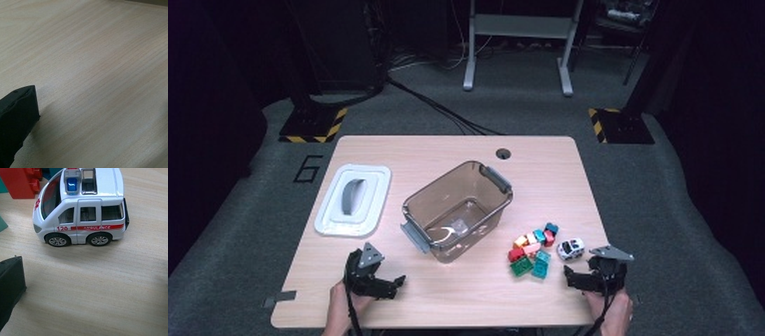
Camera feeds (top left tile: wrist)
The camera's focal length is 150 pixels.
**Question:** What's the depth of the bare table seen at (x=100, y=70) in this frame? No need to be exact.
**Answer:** About 5 inches from the camera.

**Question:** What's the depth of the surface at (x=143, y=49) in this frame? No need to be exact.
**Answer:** About 5 inches from the camera.

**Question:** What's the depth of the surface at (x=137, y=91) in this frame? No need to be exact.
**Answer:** About 4 inches from the camera.

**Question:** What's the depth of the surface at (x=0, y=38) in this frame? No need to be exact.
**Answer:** About 5 inches from the camera.

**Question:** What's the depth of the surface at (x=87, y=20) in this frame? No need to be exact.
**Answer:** About 6 inches from the camera.

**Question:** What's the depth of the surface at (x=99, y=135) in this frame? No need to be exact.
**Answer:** About 4 inches from the camera.

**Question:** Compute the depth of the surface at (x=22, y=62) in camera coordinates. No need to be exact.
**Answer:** I'd say 5 inches.

